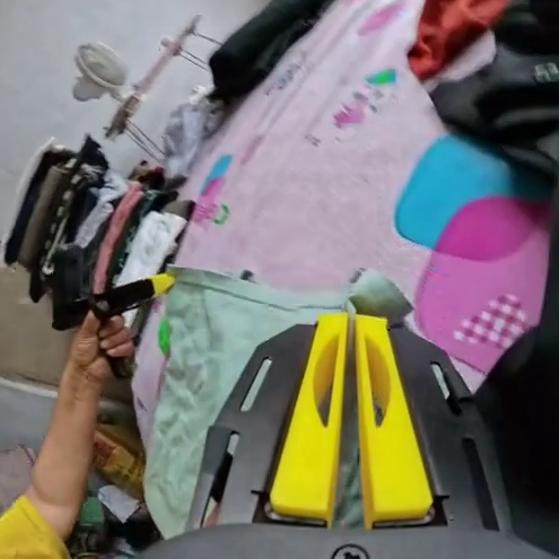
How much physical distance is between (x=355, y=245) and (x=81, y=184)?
4.521ft

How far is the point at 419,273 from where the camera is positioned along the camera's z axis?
0.327 metres

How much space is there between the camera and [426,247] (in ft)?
1.097

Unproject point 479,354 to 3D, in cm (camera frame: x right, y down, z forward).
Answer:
(17.8, 6.5, 24.1)

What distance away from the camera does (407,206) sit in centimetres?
38.2

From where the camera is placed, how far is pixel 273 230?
0.612m

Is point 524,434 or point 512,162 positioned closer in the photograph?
point 524,434

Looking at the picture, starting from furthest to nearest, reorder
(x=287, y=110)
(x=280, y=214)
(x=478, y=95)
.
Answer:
(x=287, y=110), (x=280, y=214), (x=478, y=95)

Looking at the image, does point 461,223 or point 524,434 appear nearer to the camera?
point 524,434

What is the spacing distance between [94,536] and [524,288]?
4.375 meters

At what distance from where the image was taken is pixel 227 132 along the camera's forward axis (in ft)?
4.501

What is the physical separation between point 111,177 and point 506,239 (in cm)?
161.6

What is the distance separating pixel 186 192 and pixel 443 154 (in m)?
1.274

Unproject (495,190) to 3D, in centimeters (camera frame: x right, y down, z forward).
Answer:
(23.1, -10.6, 29.1)

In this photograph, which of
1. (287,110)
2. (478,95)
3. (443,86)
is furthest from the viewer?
(287,110)

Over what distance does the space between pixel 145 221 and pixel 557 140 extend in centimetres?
148.5

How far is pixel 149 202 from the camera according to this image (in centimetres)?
148.9

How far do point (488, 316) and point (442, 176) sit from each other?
0.198m

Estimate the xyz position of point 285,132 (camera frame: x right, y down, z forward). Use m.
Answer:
(0.004, -0.386, 0.799)

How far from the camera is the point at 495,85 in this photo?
0.269m

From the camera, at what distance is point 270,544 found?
4.3 centimetres

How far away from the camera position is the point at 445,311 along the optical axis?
285 mm

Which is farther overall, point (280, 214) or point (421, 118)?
point (280, 214)
